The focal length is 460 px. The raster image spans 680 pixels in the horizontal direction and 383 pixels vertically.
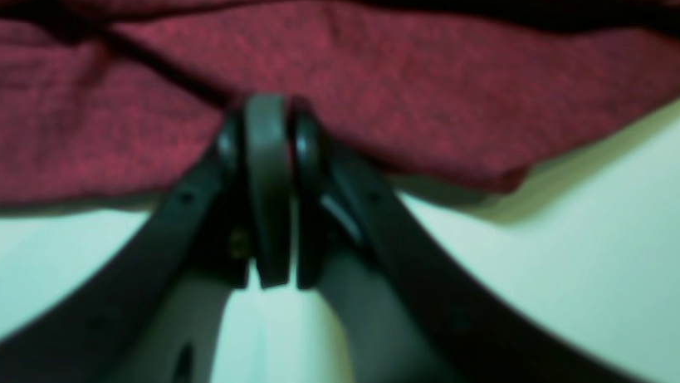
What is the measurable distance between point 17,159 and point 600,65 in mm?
191

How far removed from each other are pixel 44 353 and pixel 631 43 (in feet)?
0.60

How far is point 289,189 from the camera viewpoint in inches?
3.58

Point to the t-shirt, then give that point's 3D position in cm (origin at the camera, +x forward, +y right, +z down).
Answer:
[2,97], at (13.4, -11.0, -3.0)

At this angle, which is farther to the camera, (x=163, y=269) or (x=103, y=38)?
(x=103, y=38)

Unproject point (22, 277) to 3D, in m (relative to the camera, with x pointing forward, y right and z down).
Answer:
(0.132, -0.099, 0.027)

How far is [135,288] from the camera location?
0.199 feet

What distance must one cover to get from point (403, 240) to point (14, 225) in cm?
12.7

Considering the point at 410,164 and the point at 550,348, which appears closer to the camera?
the point at 550,348

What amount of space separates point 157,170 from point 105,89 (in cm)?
3.4

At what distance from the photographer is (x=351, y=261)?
82 mm

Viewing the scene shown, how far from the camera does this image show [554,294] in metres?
0.15

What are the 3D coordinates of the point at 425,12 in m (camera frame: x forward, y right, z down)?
(0.154, 0.028, -0.060)

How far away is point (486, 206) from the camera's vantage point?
150 millimetres

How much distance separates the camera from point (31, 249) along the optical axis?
0.13 meters

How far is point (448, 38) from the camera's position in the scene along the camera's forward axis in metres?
0.15

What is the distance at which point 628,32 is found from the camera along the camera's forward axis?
0.16m
